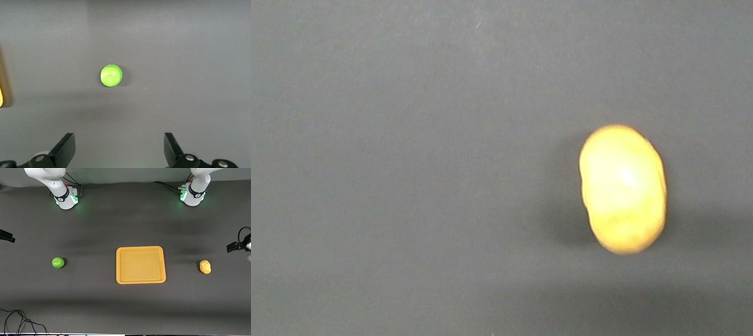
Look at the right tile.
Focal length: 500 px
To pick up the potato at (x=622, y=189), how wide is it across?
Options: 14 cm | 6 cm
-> 6 cm
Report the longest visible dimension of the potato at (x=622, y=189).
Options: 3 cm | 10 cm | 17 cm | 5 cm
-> 10 cm
